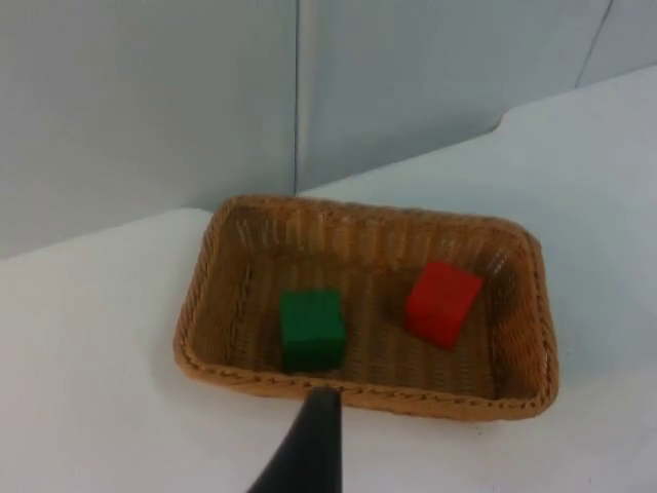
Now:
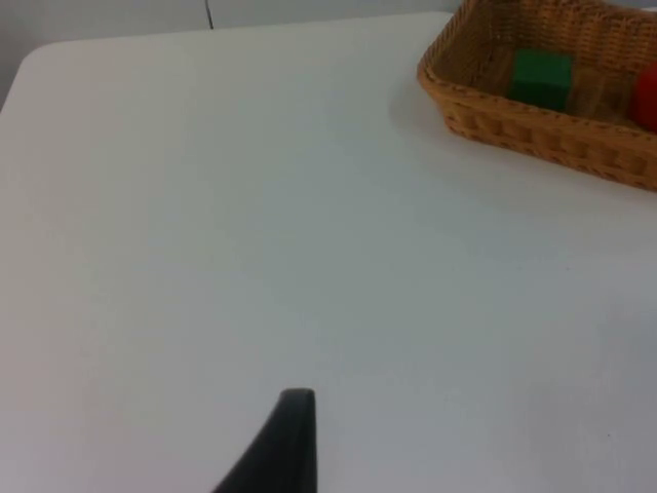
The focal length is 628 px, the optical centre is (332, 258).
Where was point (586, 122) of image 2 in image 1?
[372, 390]
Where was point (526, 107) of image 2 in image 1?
[306, 383]
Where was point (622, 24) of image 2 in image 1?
[377, 224]
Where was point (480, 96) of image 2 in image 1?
[254, 377]
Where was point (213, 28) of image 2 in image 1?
out of view
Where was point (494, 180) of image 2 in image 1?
hidden
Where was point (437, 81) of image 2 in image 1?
[202, 367]
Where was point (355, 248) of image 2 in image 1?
out of view
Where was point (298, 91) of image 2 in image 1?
[27, 370]
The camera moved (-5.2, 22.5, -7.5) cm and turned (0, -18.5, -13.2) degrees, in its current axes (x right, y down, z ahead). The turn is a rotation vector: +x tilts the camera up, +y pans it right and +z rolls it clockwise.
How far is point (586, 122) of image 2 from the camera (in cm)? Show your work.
Match in image 1: (372, 390)
Lens distortion: small
Without the rotation = (372, 390) rotated by (0, 18.5, 13.2) degrees = (551, 430)
Disparity in y = 430 - 122 = 308 px
Pixels from centre = 430 - 258 = 172 px
Depth = (focal length × move down - pixels from centre × move ahead) / disparity = (628 × 22.5 - 172 × (-7.5)) / 308 = (14130 - (-1290)) / 308 = 15420 / 308 = 50.1 cm
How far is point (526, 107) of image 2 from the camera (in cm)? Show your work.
Match in image 1: (306, 383)
Lens distortion: small
Without the rotation = (306, 383) rotated by (0, 18.5, 13.2) degrees = (482, 401)
Disparity in y = 401 - 107 = 294 px
Pixels from centre = 401 - 258 = 143 px
Depth = (focal length × move down - pixels from centre × move ahead) / disparity = (628 × 22.5 - 143 × (-7.5)) / 294 = (14130 - (-1072.5)) / 294 = 15202.5 / 294 = 51.7 cm
